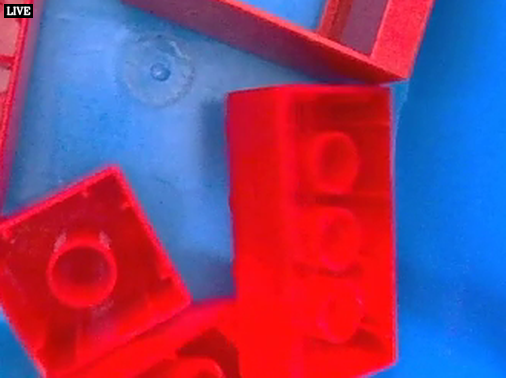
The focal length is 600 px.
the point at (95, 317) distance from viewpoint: 118 mm
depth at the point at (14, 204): 131 mm
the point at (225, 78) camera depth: 142 mm
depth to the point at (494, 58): 128 mm
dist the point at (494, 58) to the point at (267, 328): 75 mm
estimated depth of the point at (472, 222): 129 mm
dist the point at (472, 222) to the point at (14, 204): 99 mm
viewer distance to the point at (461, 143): 135 mm
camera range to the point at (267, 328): 123 mm
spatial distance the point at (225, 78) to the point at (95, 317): 61 mm
